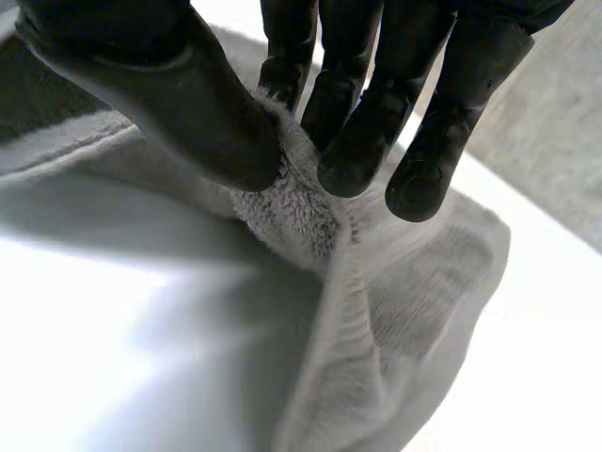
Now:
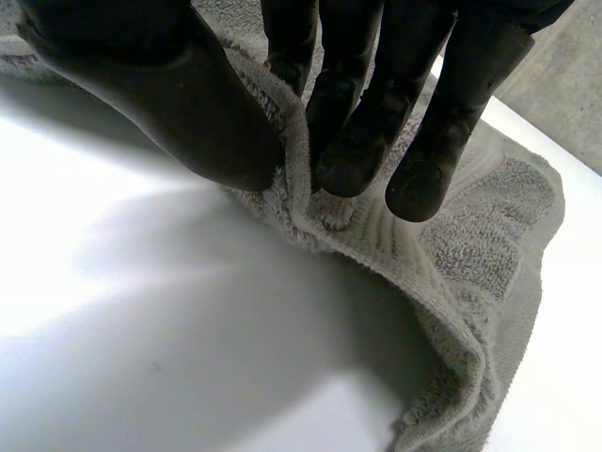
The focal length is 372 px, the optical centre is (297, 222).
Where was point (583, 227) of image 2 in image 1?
[536, 274]
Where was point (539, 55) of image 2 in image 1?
[495, 106]
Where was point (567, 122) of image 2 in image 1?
[522, 168]
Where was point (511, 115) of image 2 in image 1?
[471, 162]
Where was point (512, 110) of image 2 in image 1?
[472, 157]
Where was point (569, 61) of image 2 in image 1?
[519, 113]
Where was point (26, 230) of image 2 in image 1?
out of view
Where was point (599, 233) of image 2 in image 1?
[552, 279]
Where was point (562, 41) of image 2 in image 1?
[511, 96]
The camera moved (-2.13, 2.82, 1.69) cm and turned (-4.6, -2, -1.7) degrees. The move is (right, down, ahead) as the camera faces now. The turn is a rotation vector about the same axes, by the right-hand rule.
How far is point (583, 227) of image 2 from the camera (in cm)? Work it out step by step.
In image 1: (536, 274)
Lens distortion: small
Corrected for the turn = (536, 274) rotated by (4.6, 2, 1.7) degrees = (551, 252)
Disparity in x = 551 - 583 = -32 px
Pixels from centre = 551 - 297 = 254 px
Depth = (focal length * move right - pixels from centre * move ahead) / disparity = (372 * (-2.13) - 254 * 1.69) / (-32) = (-792.36 - 429.26) / (-32) = -1221.62 / (-32) = 38.2 cm
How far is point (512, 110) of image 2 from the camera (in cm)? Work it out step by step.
In image 1: (472, 157)
Lens distortion: small
Corrected for the turn = (472, 157) rotated by (4.6, 2, 1.7) degrees = (494, 130)
Disparity in y = 130 - 110 = 20 px
Pixels from centre = 130 - 222 = -92 px
Depth = (focal length * move down - pixels from centre * move ahead) / disparity = (372 * 2.82 - (-92) * 1.69) / 20 = (1049.04 - (-155.48)) / 20 = 1204.52 / 20 = 60.2 cm
